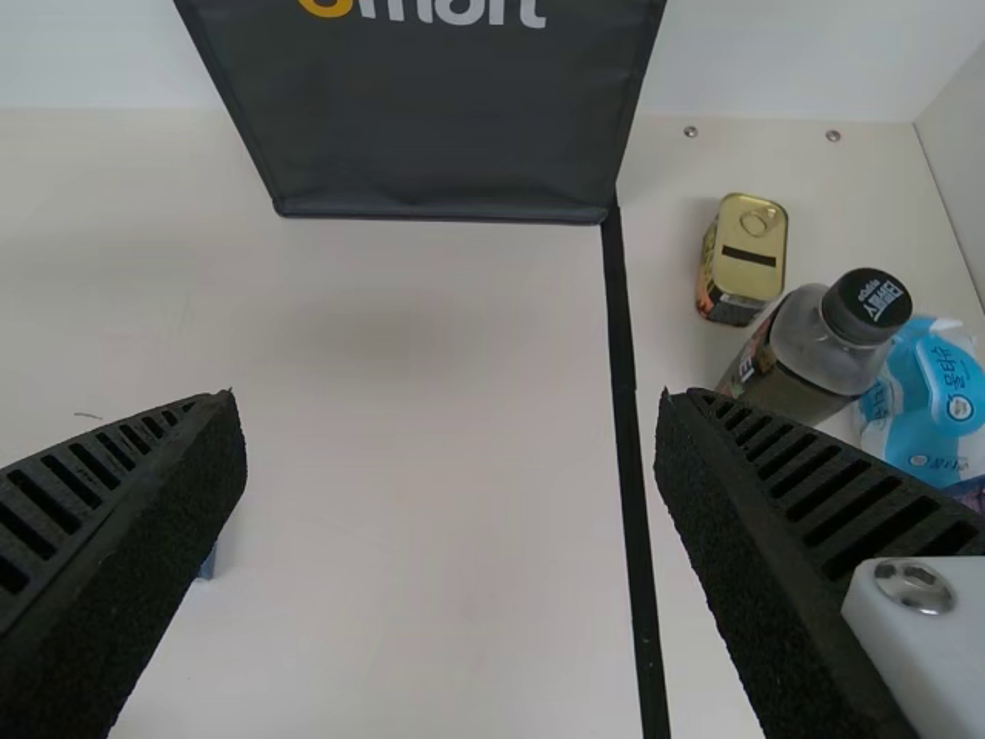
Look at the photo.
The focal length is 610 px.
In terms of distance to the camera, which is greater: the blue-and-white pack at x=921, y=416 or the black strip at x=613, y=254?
black strip
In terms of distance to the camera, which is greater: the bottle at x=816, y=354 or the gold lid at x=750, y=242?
gold lid
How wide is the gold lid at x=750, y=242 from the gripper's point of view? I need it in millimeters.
54
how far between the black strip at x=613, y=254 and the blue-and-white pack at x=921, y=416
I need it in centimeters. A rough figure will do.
26
